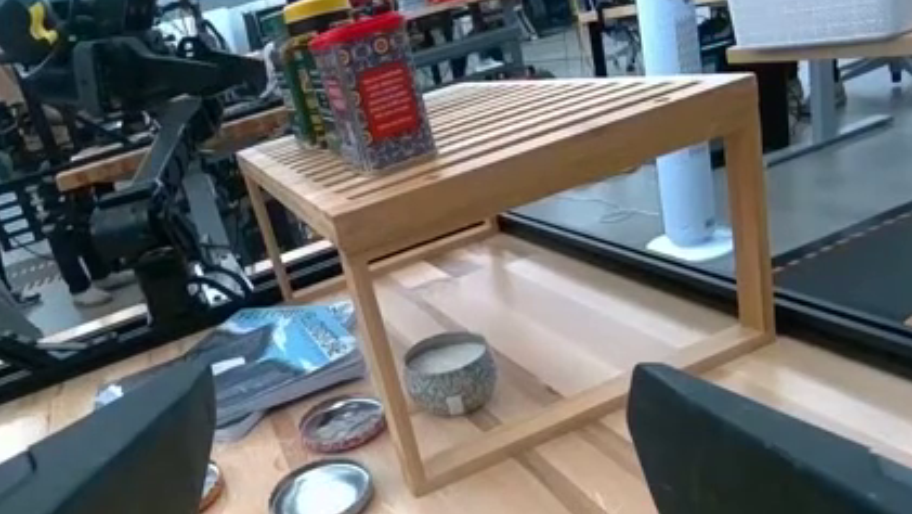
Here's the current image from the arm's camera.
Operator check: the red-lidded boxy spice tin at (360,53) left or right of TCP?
I'd say left.
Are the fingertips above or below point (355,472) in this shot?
The fingertips appear above point (355,472) in the shot.
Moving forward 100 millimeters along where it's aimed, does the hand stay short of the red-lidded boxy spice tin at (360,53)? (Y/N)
Y
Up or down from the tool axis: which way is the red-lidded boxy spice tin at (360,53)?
Move the gripper up.
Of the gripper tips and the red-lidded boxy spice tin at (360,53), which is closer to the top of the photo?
The red-lidded boxy spice tin at (360,53) is nearer the top of the photo than the gripper tips.
